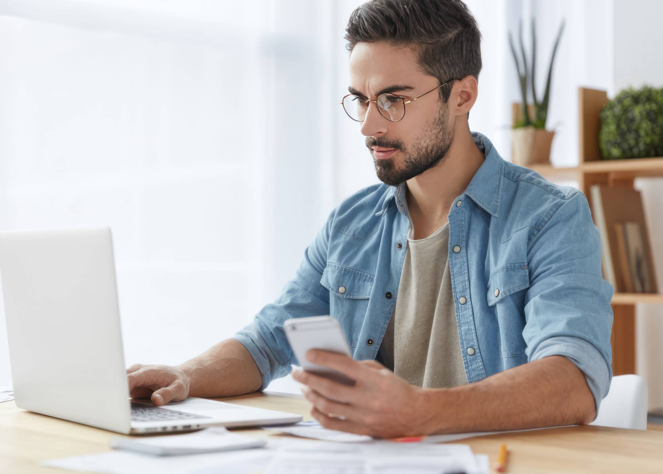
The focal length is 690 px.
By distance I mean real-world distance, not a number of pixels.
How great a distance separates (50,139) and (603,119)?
1905 millimetres

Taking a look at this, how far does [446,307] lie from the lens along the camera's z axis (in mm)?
1445

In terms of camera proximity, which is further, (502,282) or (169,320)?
(169,320)

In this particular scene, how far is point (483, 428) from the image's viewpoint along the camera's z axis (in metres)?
0.99

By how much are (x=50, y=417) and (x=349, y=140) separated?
2132mm

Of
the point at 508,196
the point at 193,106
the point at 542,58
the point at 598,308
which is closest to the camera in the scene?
the point at 598,308

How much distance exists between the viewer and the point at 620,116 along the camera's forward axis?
2.44 meters

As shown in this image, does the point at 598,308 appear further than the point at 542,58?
No

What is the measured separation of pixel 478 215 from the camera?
144 centimetres

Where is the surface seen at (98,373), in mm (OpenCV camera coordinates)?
(-321, 189, 954)

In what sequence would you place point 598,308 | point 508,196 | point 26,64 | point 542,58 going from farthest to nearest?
point 542,58 > point 26,64 > point 508,196 > point 598,308

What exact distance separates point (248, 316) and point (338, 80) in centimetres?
110

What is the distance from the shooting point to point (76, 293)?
3.16 feet

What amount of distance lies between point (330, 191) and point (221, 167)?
58 cm

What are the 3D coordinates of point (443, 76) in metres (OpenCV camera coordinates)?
(0.25, -0.35, 1.52)

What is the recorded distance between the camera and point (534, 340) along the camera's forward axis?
1160mm

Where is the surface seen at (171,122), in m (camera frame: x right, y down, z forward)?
(-0.57, -0.41, 2.45)

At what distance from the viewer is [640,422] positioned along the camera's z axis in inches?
49.2

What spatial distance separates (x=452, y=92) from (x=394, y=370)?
632 millimetres

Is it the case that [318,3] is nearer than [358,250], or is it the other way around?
[358,250]

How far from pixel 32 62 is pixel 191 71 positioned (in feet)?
1.89

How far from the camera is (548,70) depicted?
9.16ft

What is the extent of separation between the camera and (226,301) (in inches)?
103
